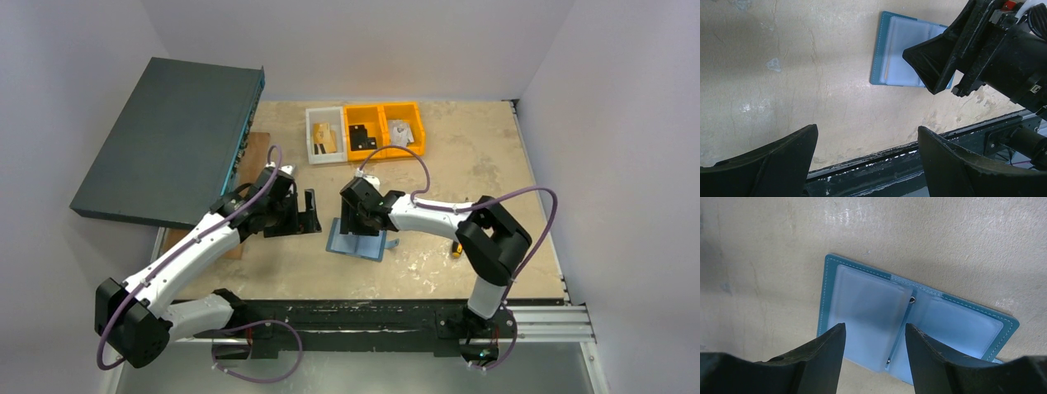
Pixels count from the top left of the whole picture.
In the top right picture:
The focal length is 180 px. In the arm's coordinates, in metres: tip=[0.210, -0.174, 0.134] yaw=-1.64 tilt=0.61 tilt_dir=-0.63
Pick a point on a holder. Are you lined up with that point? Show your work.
Holder: pixel (904, 53)
Going straight down, the gripper lands at: (840, 89)
Offset right in the picture ≈ 0.085 m
Offset up in the picture ≈ 0.053 m
Picture right, in the arm's axes = (cos(yaw), sin(yaw)) = (cos(-1.64), sin(-1.64)) = (-0.069, -0.998)
Picture up, in the arm's axes = (-sin(yaw), cos(yaw)) = (0.998, -0.069)
Move = offset right · picture right + offset up · picture up = 0.085 · (-0.069, -0.998) + 0.053 · (0.998, -0.069) = (0.047, -0.088) m
Target = tip + move = (0.210, -0.174) + (0.047, -0.088) = (0.257, -0.262) m
Distance to move = √(0.047² + (-0.088)²) = 0.100 m
Lined up (within 0.02 m)? 0.100 ≥ 0.02, so no
